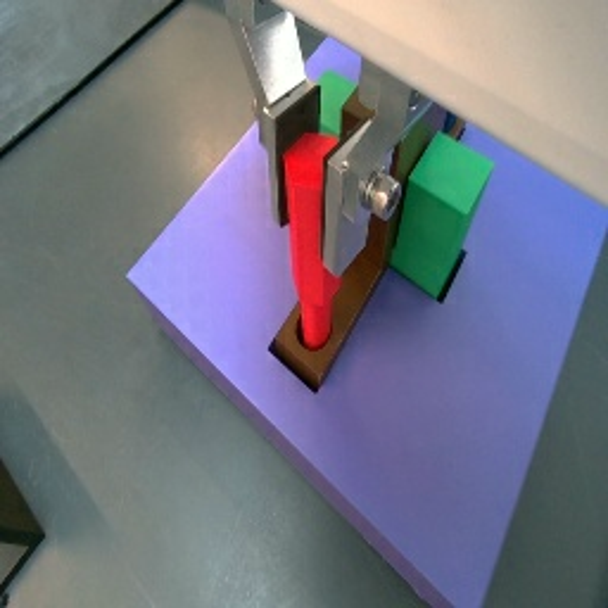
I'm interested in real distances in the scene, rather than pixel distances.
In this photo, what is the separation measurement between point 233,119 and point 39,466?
26.8cm

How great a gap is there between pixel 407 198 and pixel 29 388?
10.87 inches

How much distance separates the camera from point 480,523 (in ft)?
0.550

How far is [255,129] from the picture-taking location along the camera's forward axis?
27.5cm

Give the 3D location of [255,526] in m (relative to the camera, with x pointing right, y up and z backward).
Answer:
(-0.025, -0.101, -0.223)

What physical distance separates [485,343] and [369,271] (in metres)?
0.069

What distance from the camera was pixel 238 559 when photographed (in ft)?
0.711

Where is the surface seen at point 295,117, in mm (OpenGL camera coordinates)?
(-1, 53, -140)

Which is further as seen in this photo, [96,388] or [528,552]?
[96,388]

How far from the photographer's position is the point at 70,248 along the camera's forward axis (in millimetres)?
313

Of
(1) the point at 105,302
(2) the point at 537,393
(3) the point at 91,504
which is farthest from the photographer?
(1) the point at 105,302

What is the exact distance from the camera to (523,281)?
0.701 feet

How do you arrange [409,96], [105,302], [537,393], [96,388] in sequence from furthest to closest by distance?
[105,302] → [96,388] → [537,393] → [409,96]

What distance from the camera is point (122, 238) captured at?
0.313m

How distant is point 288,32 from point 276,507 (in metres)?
0.192

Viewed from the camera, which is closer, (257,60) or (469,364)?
(257,60)

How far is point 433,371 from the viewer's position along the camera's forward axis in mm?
197

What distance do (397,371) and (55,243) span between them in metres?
0.294

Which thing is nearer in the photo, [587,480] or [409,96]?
[409,96]

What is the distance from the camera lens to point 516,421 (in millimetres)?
184

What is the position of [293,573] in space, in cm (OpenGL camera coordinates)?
(-0.2, -11.7, -21.2)

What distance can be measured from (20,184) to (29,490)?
0.224 m

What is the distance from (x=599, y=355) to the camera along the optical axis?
0.817 ft
